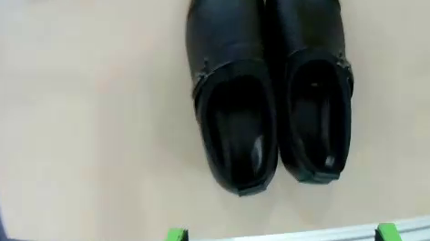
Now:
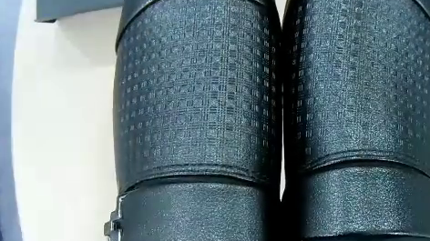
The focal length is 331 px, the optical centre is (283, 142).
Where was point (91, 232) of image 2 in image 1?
[55, 155]
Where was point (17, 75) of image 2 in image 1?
out of view
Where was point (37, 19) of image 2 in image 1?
out of view
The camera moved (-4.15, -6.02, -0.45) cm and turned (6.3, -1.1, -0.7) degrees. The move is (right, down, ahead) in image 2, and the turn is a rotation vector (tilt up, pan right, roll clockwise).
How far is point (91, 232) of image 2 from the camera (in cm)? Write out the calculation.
Same point in image 1: (55, 155)
Lens distortion: too large to triangulate
Depth by eye ≈ 34.7 cm
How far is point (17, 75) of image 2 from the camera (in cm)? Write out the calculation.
Same point in image 1: out of view, so can't triangulate
Depth by eye ≈ 32.9 cm
